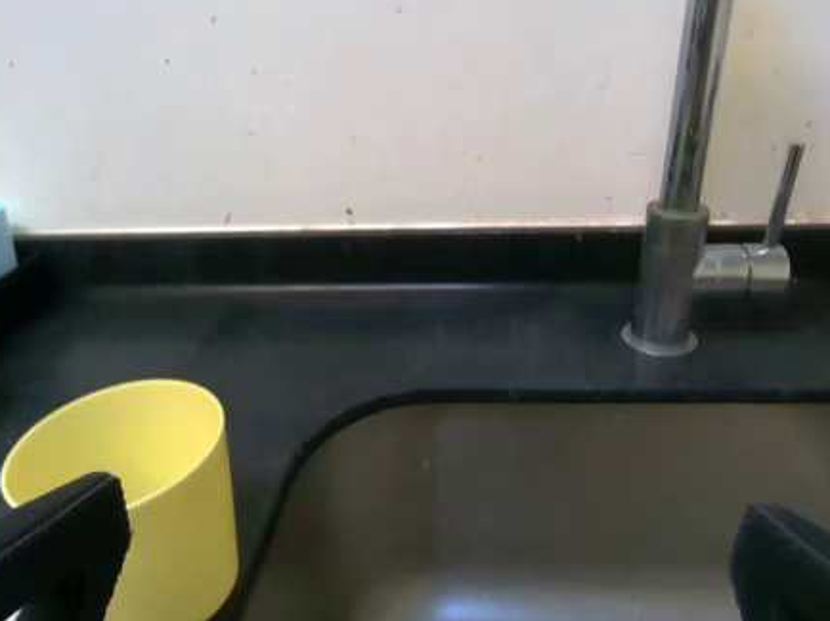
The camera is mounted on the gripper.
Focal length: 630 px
Which way, left or right in the image, would the yellow cup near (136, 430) be shoved if the faucet were pushed straight into it?
Options: left | right
left

From the camera's spot, on which side of the yellow cup should I tell someone to look for the faucet, right or left?
Options: right | left
right

